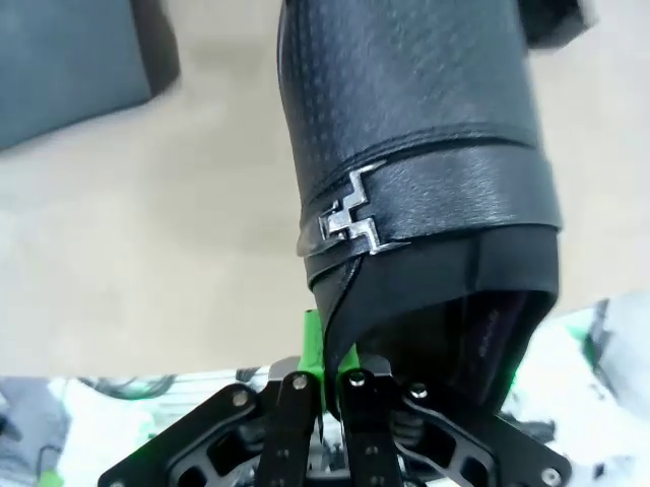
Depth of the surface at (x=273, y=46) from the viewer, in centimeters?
23.9 cm
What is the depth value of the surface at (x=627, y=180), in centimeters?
30.8 cm
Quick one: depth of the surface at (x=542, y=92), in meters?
0.265 m
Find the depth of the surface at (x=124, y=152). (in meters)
0.259 m
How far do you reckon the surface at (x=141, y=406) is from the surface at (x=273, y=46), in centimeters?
61.0 cm
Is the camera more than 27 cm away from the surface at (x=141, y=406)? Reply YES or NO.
YES
